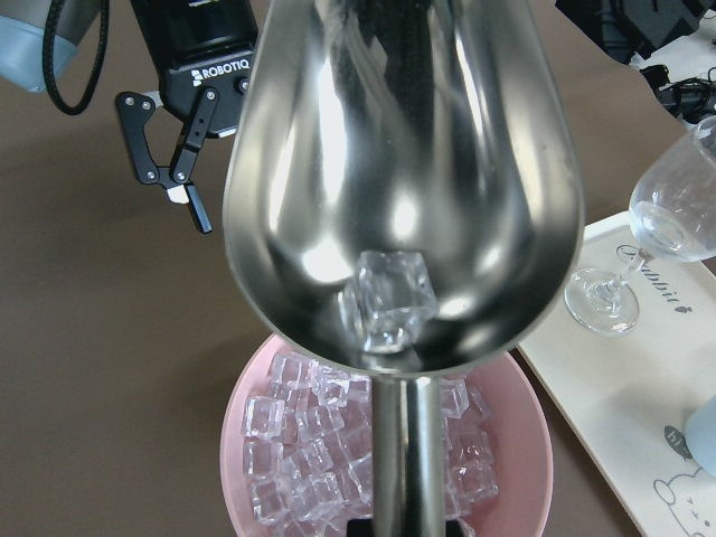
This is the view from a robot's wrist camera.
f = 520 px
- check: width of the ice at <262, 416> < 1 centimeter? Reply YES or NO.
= NO
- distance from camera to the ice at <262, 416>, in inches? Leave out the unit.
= 13.1
